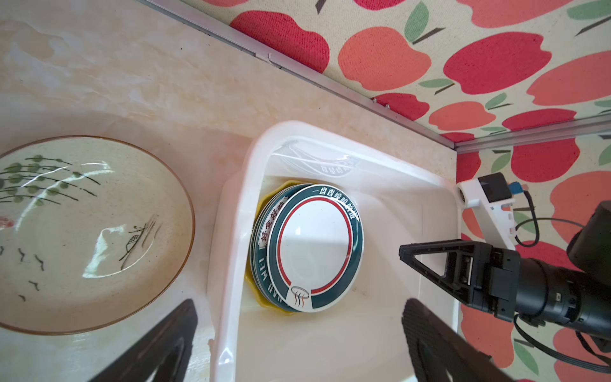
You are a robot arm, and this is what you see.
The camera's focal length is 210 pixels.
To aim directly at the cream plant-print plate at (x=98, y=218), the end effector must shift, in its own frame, down.
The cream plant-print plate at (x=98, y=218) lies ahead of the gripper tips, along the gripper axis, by 0.129 m.
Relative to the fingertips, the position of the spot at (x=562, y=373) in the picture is lower.
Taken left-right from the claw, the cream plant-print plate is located 0.219 m to the left.
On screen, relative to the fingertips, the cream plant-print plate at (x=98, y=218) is higher.
